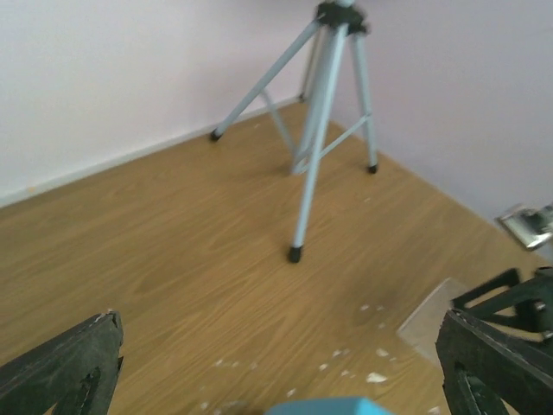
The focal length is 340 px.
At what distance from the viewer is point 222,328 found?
40.2 cm

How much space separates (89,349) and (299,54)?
80.3 centimetres

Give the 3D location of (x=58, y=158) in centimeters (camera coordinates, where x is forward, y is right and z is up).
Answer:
(51.2, -33.1, 8.0)

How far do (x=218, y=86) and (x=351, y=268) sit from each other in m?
0.425

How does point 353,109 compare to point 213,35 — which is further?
point 353,109

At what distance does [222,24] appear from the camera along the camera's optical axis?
57.9 centimetres

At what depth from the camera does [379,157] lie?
722 millimetres

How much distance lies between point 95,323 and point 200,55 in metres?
0.590

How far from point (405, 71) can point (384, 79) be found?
0.047 m

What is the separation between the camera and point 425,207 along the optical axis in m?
0.633

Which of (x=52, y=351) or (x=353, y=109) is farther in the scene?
(x=353, y=109)

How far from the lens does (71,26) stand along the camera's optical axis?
420 mm

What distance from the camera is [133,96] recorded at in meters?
0.540

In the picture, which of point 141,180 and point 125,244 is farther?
point 141,180

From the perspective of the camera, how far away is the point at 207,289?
43.5 centimetres

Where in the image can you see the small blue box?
(328, 405)

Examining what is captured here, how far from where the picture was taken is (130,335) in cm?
37.7

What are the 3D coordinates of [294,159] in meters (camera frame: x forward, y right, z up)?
(0.576, 0.032, 0.087)
